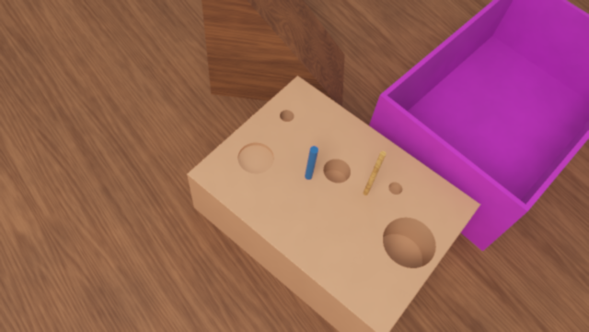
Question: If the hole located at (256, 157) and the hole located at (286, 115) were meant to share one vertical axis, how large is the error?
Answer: 4.9 centimeters.

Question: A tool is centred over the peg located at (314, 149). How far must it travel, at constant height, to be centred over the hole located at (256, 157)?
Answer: 4.5 centimeters.

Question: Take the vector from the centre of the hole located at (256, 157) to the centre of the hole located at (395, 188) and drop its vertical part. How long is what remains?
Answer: 11.3 centimeters.

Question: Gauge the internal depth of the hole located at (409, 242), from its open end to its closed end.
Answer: 3.4 centimeters.

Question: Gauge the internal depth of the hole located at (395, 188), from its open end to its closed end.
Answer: 0.9 centimeters.

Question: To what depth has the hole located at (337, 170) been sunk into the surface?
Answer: 1.8 centimeters.

